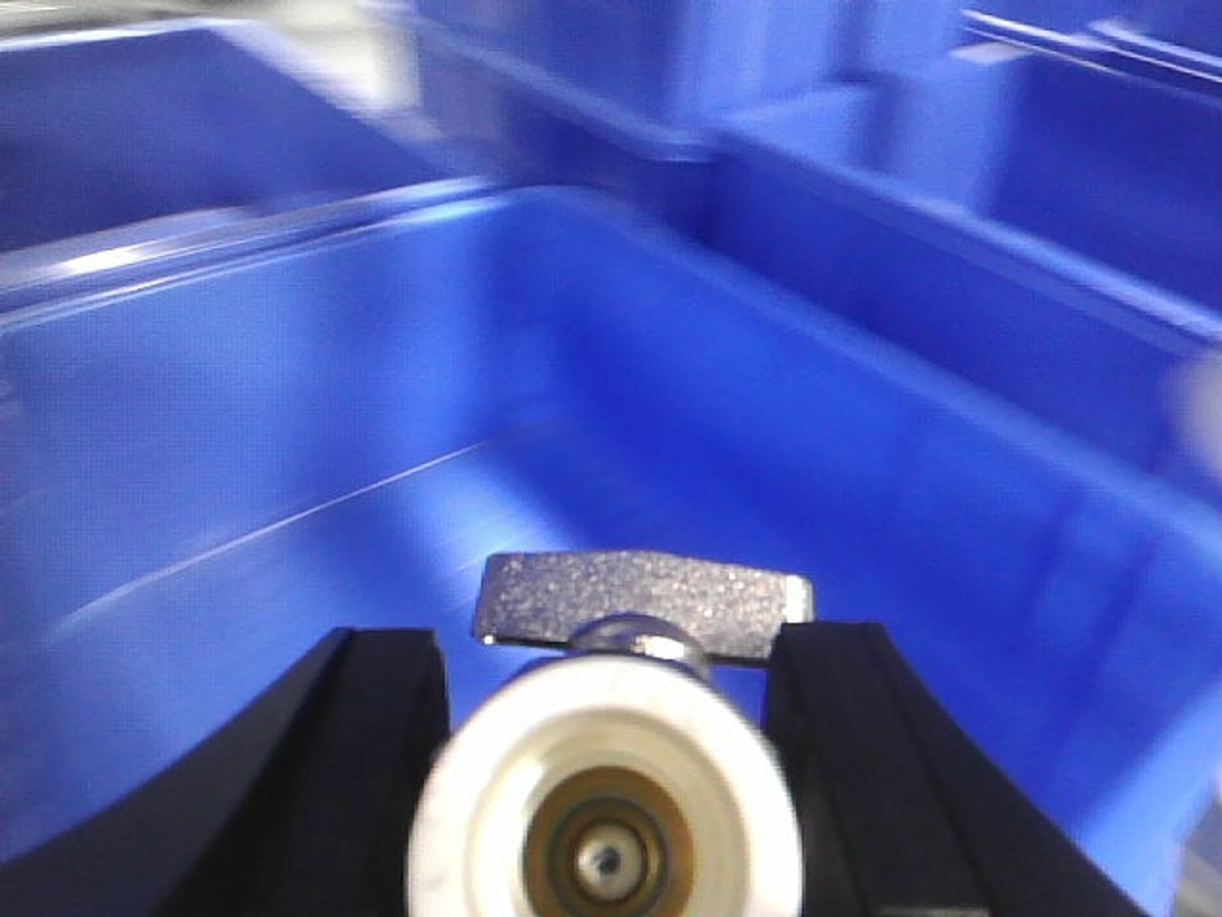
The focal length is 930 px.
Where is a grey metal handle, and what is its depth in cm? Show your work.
Location: (640, 598)
Edges: (480, 590), (811, 618)
Apparent span = sqrt((811 - 480)^2 + (618 - 590)^2) = 332 px
True span: about 4.0 cm
Depth = focal length * true span / apparent span = 930 * 4.0 / 332 = 11.2 cm
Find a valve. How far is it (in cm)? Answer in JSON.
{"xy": [602, 812], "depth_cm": 9.0}
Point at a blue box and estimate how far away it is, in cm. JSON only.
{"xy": [287, 440], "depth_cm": 50.4}
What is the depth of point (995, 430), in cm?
36.6
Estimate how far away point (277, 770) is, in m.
0.080
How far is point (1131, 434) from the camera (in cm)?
47.5
